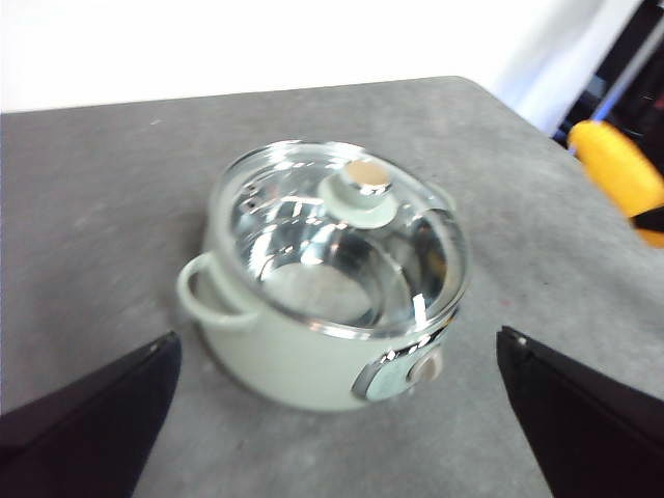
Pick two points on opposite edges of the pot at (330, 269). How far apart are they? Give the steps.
True size ≈ 21.2 cm
Opposite edges: (206, 228), (447, 325)
Apparent size = √((447 − 206)² + (325 − 228)²) = 260 px
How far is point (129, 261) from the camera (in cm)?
50.9
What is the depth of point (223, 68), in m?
0.769
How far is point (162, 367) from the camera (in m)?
0.117
